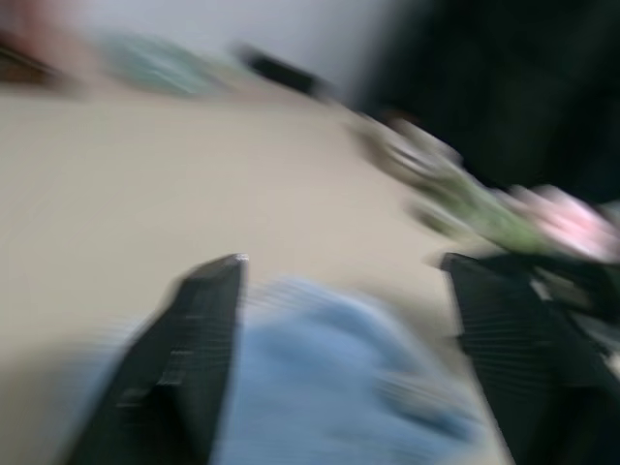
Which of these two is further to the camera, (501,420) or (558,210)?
(558,210)

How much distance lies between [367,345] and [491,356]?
0.127 m

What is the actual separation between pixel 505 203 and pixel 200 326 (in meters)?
0.569

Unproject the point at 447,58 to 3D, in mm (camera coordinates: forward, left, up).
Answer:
(839, -305, 388)

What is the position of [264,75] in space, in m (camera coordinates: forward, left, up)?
(0.755, 0.088, 0.315)

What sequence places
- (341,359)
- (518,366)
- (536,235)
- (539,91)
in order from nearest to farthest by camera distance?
(518,366), (341,359), (536,235), (539,91)

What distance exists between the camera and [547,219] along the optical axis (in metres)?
0.519

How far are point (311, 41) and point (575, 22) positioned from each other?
553 millimetres

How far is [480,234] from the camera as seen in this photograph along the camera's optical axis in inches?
21.27

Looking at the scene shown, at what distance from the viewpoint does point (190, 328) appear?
0.067 meters

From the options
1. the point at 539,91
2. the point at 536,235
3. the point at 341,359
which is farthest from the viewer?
the point at 539,91

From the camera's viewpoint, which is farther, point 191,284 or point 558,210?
point 558,210

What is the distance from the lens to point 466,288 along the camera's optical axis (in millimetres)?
95

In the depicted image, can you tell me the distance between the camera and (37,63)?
362mm

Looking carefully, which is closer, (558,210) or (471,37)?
(558,210)

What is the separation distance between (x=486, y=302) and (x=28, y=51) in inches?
17.62

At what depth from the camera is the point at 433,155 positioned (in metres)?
0.595

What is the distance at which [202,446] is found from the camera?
6.9 cm

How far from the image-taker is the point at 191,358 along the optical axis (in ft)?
0.213

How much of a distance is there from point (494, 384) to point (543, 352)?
0.019m

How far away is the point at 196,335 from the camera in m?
0.067

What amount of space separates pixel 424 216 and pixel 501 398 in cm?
42.9

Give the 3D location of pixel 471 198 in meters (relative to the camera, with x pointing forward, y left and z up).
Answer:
(0.509, -0.216, 0.048)
